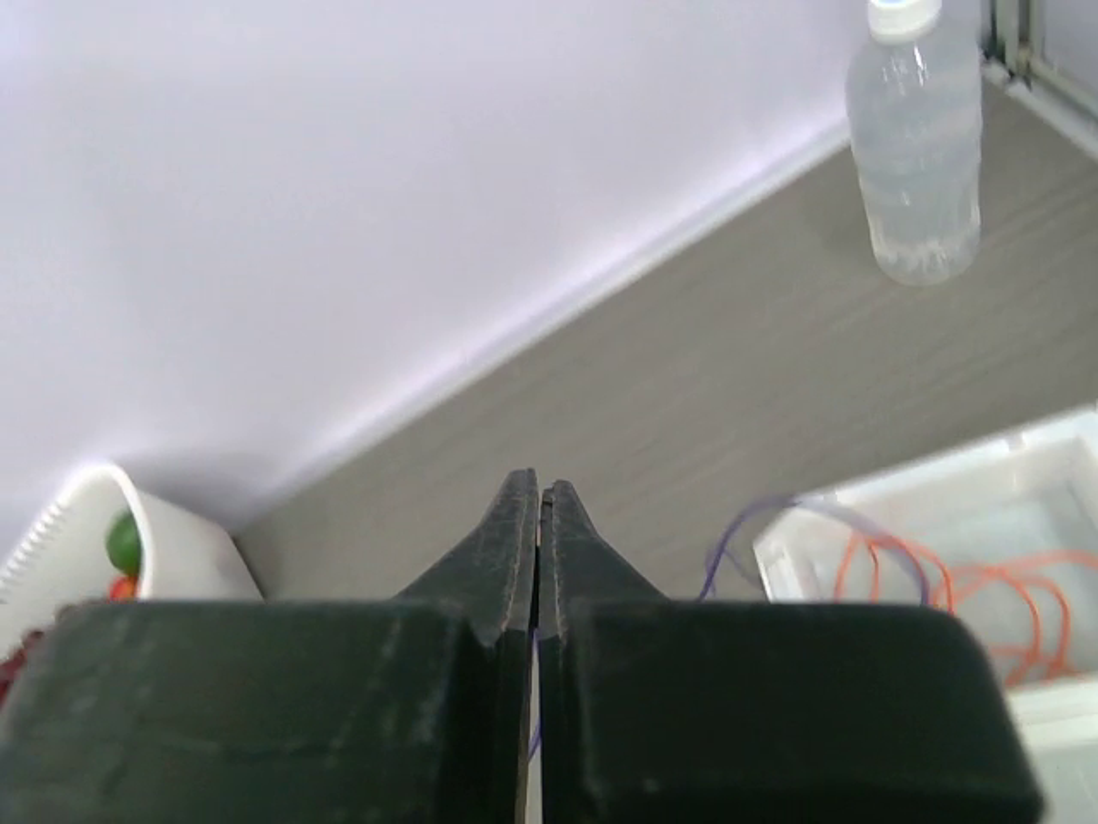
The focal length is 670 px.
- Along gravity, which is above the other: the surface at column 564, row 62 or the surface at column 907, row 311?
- the surface at column 564, row 62
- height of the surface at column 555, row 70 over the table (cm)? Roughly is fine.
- 18 cm
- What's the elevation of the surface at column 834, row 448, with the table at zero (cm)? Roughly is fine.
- 0 cm
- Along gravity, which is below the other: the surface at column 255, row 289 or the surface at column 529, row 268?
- the surface at column 529, row 268
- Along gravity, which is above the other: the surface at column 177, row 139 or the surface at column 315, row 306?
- the surface at column 177, row 139
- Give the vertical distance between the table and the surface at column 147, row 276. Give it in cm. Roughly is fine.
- 25 cm
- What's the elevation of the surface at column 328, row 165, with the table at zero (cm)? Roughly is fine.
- 23 cm
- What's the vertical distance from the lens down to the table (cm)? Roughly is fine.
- 43 cm
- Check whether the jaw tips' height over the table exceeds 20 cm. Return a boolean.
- true
